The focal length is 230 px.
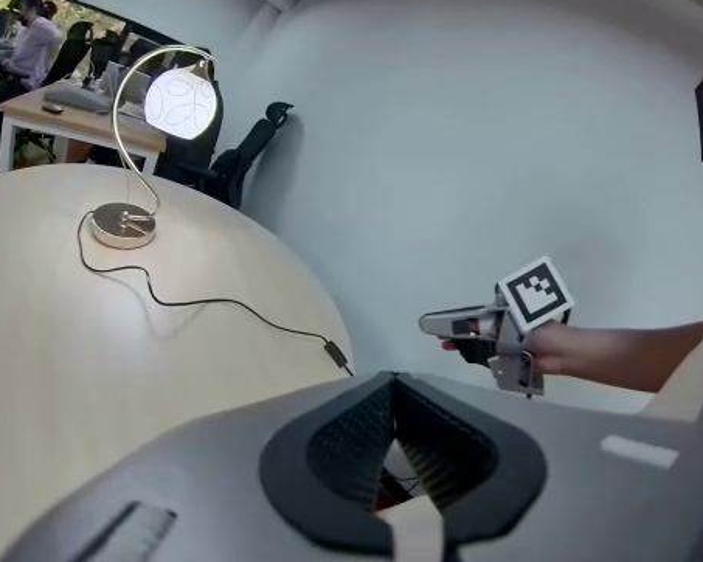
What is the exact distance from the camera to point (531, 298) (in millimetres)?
212

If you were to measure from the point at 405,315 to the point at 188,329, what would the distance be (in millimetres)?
715

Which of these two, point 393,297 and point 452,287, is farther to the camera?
point 393,297

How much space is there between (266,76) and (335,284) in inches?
85.94

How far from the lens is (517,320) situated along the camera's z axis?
0.711 ft

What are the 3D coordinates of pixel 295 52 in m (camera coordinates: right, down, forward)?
(-0.554, -1.937, 1.489)

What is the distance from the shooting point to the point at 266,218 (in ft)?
4.853

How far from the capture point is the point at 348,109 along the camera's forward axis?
1083 millimetres

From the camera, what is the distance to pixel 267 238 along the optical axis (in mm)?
760

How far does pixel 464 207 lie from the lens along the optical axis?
743mm

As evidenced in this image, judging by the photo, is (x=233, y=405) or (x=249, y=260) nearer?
(x=233, y=405)

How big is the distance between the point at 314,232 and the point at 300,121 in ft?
2.616

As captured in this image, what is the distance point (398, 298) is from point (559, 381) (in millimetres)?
639

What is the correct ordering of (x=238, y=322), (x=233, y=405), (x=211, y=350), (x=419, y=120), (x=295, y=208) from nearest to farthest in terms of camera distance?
(x=233, y=405) < (x=211, y=350) < (x=238, y=322) < (x=419, y=120) < (x=295, y=208)

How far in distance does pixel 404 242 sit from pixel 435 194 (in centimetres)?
22.2

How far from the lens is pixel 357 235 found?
102.9 centimetres

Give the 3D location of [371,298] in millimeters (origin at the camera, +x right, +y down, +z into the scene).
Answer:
(84, 76, 984)

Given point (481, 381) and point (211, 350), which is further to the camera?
point (481, 381)

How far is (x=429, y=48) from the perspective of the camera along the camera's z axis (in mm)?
789

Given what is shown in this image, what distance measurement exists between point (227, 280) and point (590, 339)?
646mm

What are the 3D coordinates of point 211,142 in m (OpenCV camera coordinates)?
(-0.848, -0.793, 1.171)

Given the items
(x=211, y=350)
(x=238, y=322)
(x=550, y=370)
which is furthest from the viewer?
(x=238, y=322)

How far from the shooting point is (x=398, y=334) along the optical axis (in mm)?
908
